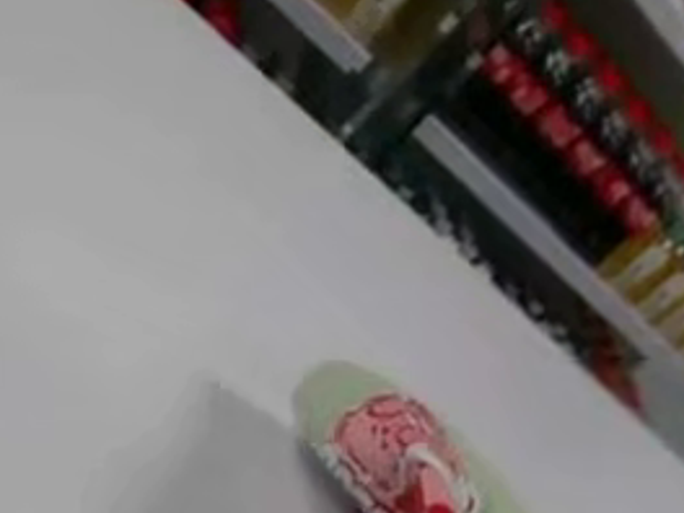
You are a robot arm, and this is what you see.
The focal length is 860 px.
please estimate depth for the spot at (x=597, y=58)
Use cm.
around 134.1 cm
Based on this photo, what's the distance between the spot at (x=563, y=395) and the spot at (x=125, y=488) in cm?
around 39.1 cm
Work out how far the spot at (x=123, y=24) is from the spot at (x=423, y=125). Use cm.
around 90.7 cm
Depth-wise, which is further back, the spot at (x=312, y=50) or the spot at (x=125, y=488)?
the spot at (x=312, y=50)
Along the viewing direction, how far away is the spot at (x=415, y=283) in cm?
around 46.7 cm
Range to the spot at (x=123, y=24) in cm?
around 40.5 cm
I need to know which of the spot at (x=423, y=125) and the spot at (x=563, y=395) is farther from the camera.
the spot at (x=423, y=125)
